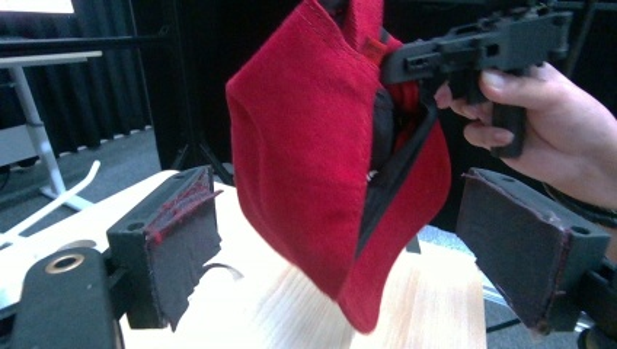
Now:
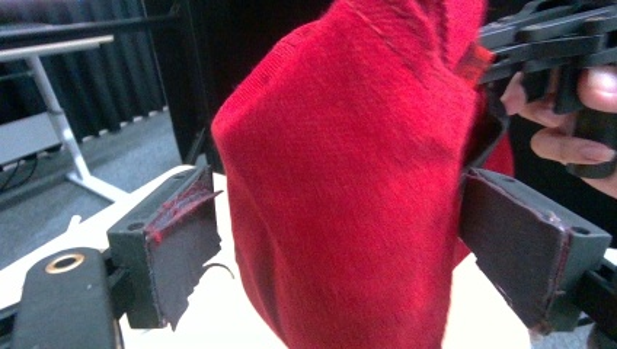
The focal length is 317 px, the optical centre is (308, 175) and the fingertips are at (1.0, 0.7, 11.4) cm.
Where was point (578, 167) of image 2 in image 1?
[497, 151]
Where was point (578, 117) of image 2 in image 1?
[492, 111]
